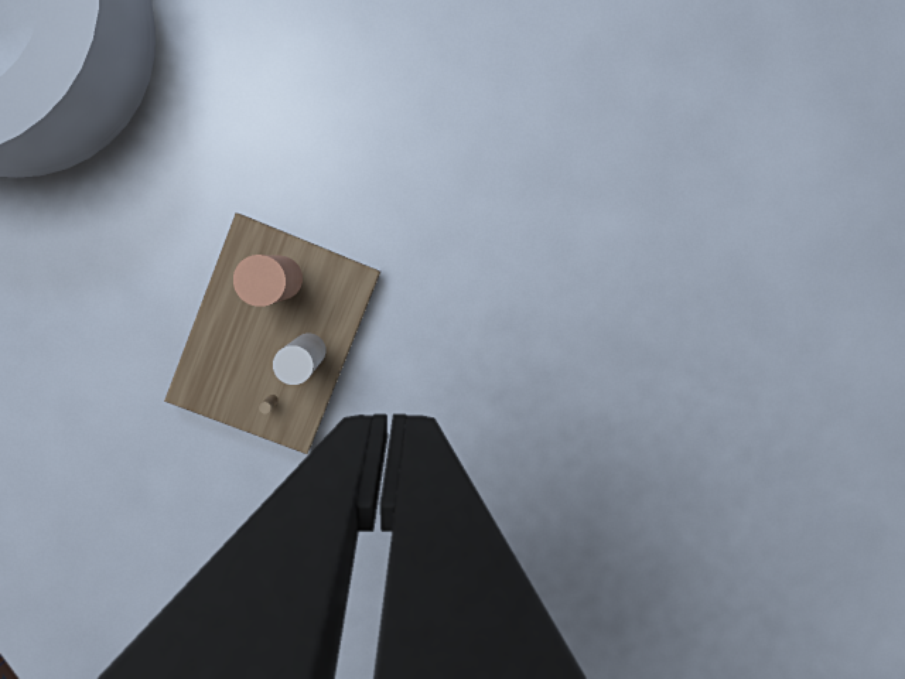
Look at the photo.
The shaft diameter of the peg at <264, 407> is 0.4 cm.
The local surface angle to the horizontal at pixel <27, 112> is 0°.
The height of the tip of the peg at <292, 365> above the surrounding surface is 3.9 cm.
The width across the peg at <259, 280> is 1.7 cm.
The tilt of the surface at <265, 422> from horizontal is 0°.
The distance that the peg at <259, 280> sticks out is 3.9 cm.
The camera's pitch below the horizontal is 82°.
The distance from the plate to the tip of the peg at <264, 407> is 1.4 cm.
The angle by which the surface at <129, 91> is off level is 90°.
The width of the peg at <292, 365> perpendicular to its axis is 1.3 cm.
